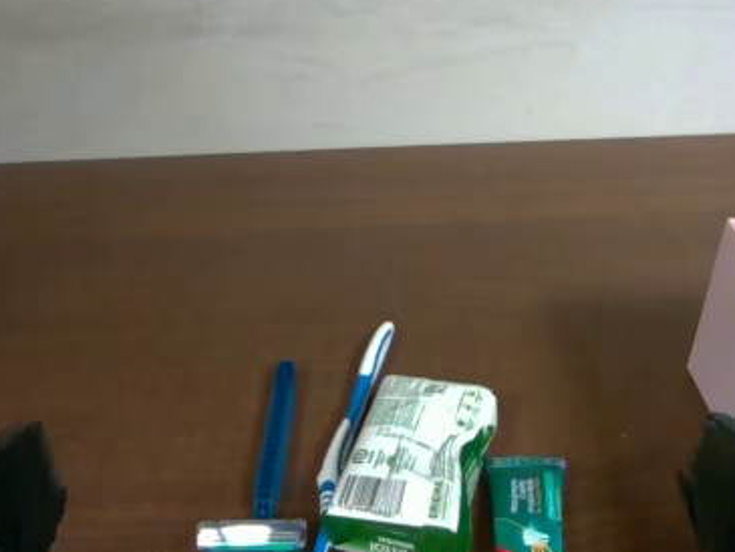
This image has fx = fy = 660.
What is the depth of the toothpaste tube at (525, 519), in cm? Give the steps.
Real size ~ 2.6 cm
Endpoints: (494, 519), (560, 519)
Size in the image = 560 - 494 = 66 px
Depth = focal length * real size / size in the image = 660 * 2.6 / 66 = 26.0 cm
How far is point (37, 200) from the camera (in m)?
0.556
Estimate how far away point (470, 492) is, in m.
0.272
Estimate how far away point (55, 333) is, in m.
0.397
